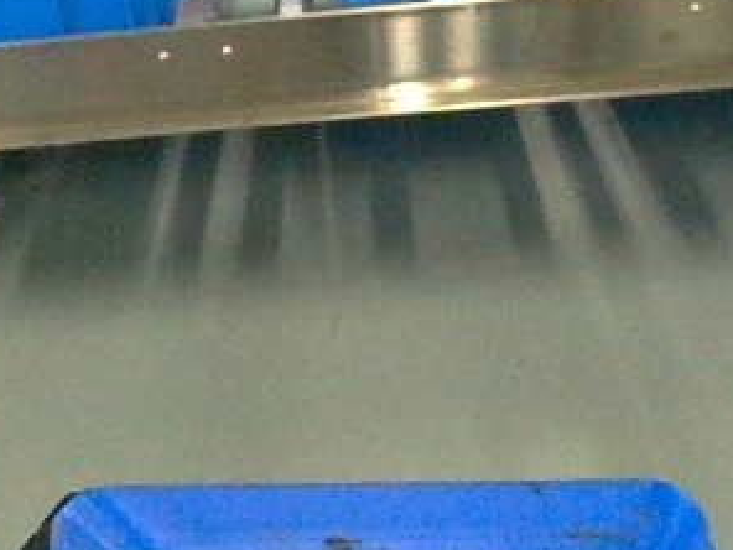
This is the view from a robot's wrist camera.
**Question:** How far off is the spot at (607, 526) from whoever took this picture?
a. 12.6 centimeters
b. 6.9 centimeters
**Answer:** b. 6.9 centimeters

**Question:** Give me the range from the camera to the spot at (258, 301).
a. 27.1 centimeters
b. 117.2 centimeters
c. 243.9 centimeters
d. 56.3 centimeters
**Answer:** b. 117.2 centimeters

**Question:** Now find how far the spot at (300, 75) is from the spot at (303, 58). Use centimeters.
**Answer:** 1.7 centimeters

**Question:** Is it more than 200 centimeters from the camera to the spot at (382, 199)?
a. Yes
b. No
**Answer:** b. No

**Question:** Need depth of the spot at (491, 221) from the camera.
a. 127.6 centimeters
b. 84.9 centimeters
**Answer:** a. 127.6 centimeters

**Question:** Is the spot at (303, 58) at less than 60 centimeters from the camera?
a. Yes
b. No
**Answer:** b. No

